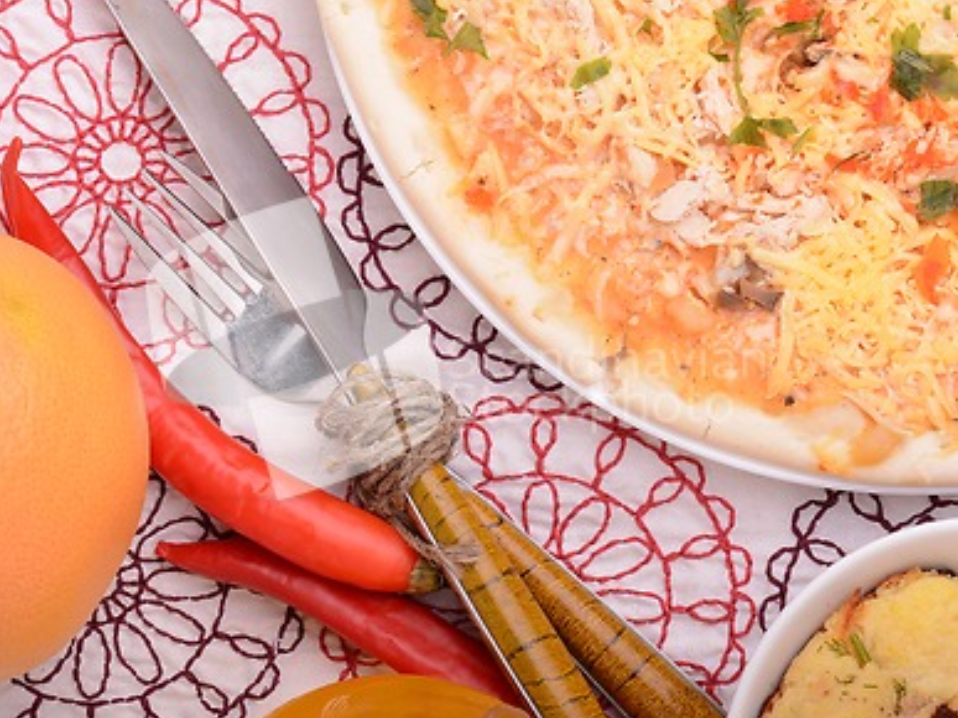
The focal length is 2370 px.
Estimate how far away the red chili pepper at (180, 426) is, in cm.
57.4
